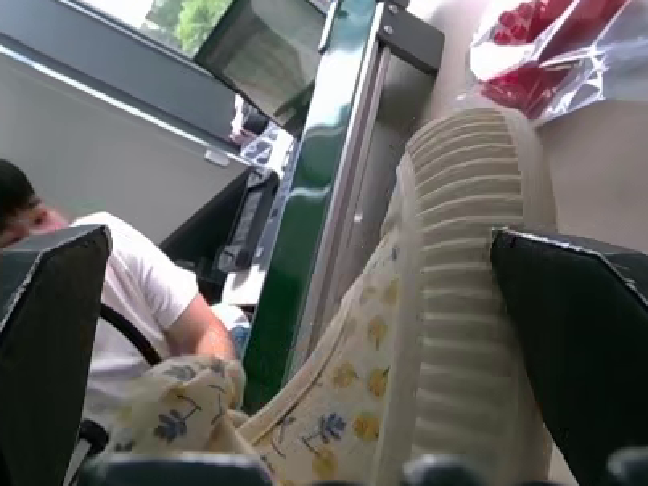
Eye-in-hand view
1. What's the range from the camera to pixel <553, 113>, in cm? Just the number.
36.2
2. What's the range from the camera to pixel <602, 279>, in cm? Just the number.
7.4
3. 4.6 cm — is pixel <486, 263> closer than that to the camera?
No.
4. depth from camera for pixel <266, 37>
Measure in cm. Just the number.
80.0
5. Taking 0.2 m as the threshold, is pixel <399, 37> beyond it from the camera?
Yes.
